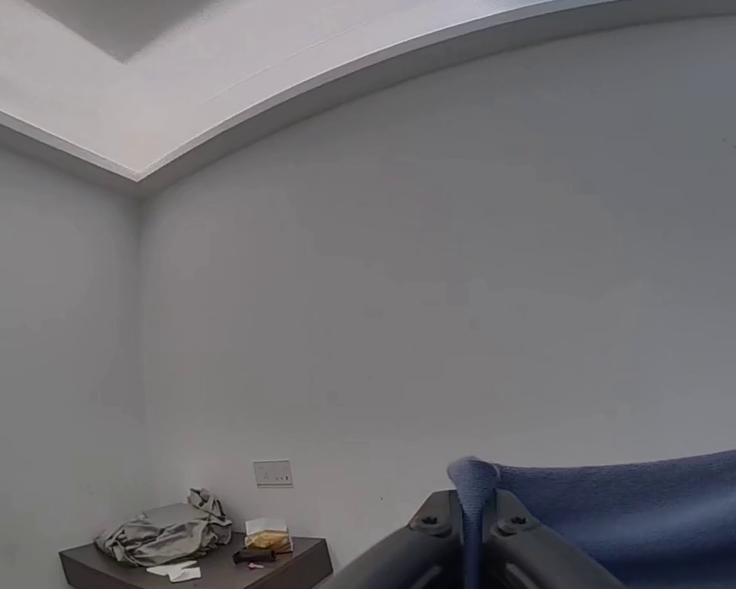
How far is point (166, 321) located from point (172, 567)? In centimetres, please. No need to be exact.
109
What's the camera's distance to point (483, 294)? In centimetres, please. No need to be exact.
131
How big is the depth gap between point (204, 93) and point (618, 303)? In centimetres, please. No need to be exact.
81
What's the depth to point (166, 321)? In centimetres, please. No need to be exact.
195
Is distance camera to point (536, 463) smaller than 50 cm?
No.
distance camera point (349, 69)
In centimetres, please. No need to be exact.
151
